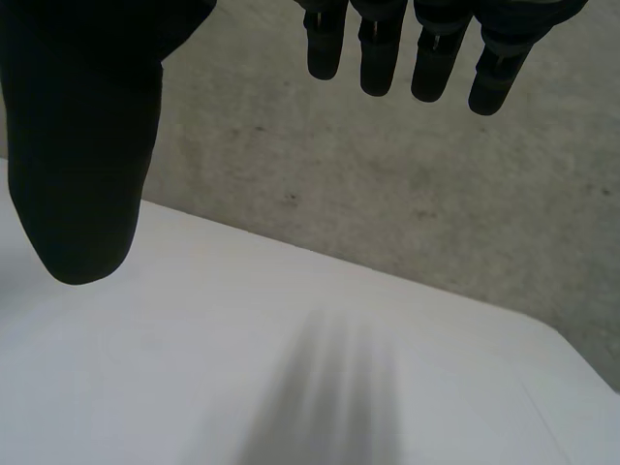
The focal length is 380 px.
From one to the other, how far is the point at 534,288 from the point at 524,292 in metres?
0.01

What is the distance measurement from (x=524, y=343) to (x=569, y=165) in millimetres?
258

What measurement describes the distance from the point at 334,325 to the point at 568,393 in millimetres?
250

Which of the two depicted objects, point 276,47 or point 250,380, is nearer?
point 250,380

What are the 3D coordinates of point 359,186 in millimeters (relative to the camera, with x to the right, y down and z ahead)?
(83, -67, 597)

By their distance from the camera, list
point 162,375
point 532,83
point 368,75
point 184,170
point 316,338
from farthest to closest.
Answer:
point 184,170 → point 532,83 → point 316,338 → point 162,375 → point 368,75

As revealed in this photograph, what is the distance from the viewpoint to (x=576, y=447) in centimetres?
30.9

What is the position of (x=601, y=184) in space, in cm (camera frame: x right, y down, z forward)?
(41.5, -6.3, 53.2)

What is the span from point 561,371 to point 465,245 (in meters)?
0.21

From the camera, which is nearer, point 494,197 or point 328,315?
point 328,315

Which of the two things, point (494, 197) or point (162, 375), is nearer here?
point (162, 375)

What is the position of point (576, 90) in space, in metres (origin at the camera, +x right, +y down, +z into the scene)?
(0.363, -0.186, 0.507)

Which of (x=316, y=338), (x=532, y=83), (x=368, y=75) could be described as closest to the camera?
(x=368, y=75)

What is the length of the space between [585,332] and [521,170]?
0.28 metres

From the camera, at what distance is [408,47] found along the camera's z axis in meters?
0.53

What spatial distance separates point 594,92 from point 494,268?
275 millimetres

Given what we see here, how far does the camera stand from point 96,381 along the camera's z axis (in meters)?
0.25

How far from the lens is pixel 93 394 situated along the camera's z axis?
0.779 ft

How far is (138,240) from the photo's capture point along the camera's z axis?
485mm

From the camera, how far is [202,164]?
63.1 cm

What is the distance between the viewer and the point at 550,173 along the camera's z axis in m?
0.54

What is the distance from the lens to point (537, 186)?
1.801 ft

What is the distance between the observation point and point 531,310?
593mm
